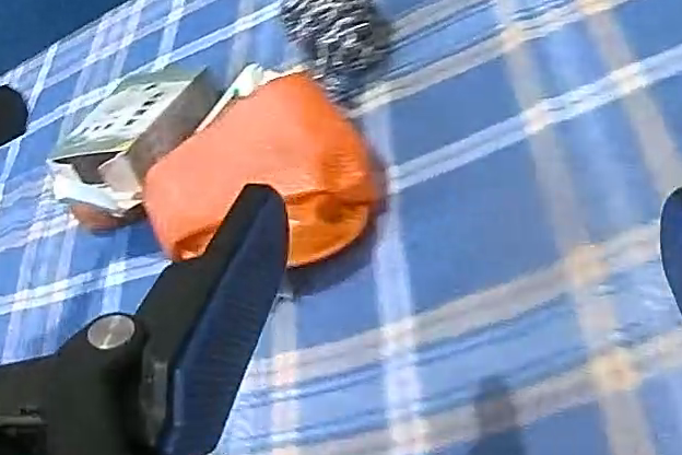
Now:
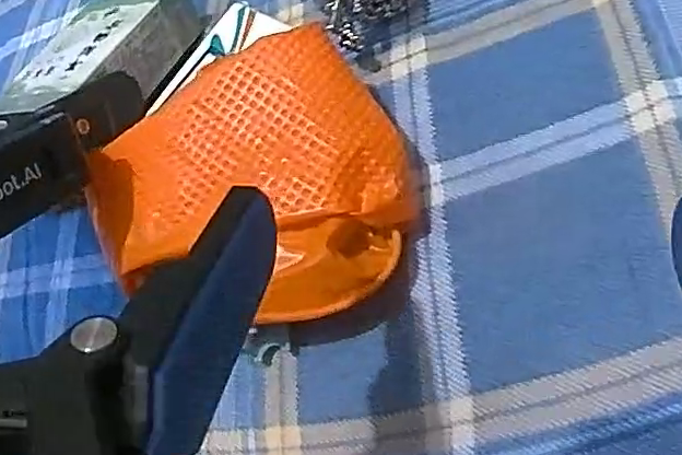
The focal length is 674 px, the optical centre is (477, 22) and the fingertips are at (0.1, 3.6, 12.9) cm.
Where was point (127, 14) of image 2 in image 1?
[167, 89]
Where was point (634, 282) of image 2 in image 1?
[528, 231]
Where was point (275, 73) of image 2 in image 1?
[277, 105]
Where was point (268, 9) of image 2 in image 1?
[274, 68]
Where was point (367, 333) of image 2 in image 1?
[343, 280]
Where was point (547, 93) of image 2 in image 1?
[470, 113]
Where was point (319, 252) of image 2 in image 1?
[309, 219]
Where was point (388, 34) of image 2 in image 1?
[361, 82]
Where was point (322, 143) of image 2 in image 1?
[312, 147]
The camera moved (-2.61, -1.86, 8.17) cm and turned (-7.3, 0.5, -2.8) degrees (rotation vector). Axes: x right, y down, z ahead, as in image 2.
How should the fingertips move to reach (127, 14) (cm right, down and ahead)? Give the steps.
Same point in image 1: (167, 89)
Lens distortion: too large to triangulate
Depth ~ 22.8 cm
Right of the camera ~ -13.1 cm
Down from the camera ~ -0.3 cm
From the fingertips = (right, down, depth) - fingertips = (-13.1, -0.3, 22.8) - (0.1, 3.6, 12.9) = (-13.2, -3.9, 9.9) cm
Between the fingers? no
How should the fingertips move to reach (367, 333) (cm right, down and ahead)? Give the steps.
Same point in image 1: (343, 280)
Lens distortion: significant, but it mostly cancels in the depth
Corrected for the turn = (343, 280) rotated by (7.3, -0.5, 2.8) degrees = (332, 179)
Parallax in y = 179 - 333 = -154 px
Pixels from centre = 179 - 22 = 157 px
Depth = (focal length * move down - pixels from centre * move ahead) / parallax = (674 * (-1.86) - 157 * 8.17) / (-154) = (-1253.64 - 1282.69) / (-154) = -2536.33 / (-154) = 16.5 cm
Right of the camera ~ -2.9 cm
Down from the camera ~ 8.4 cm
From the fingertips = (right, down, depth) - fingertips = (-2.9, 8.4, 16.5) - (0.1, 3.6, 12.9) = (-3.0, 4.8, 3.6) cm
Between the fingers? no
